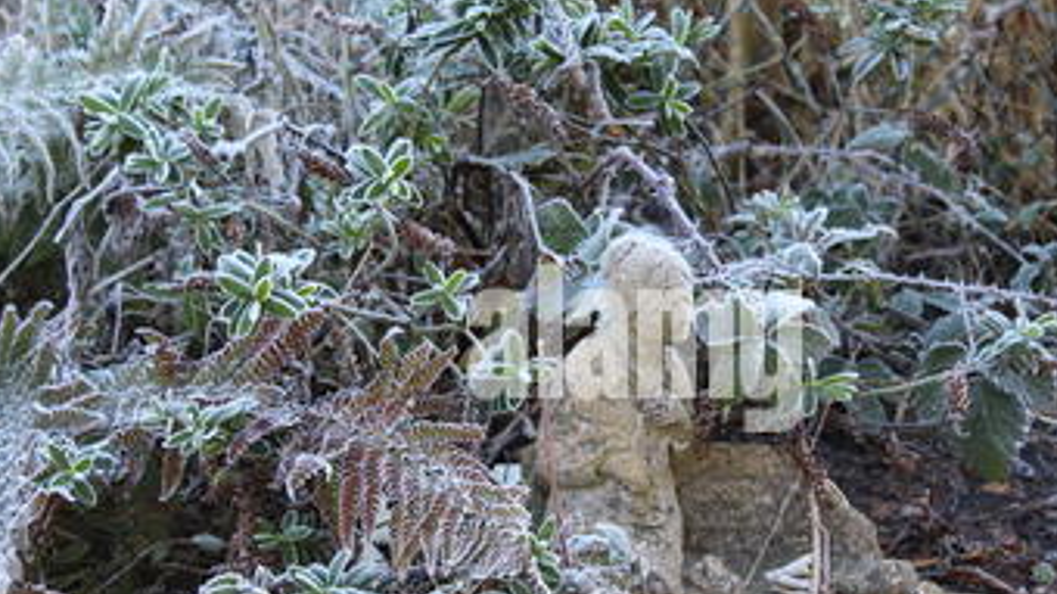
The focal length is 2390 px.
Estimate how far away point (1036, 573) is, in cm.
180.6
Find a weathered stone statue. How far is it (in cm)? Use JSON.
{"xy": [694, 583], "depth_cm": 162.4}
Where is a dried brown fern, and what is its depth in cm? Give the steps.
Location: (405, 474)
Edge pixels: (315, 405), (520, 567)
Apparent span = √((520 − 315)² + (567 − 405)²) = 261 px
Physical span ≈ 16.5 cm
Depth = focal length × physical span ÷ apparent span = 2390 × 16.5 ÷ 261 = 151.1 cm
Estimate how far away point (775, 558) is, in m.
1.67
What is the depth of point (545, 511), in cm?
164.7
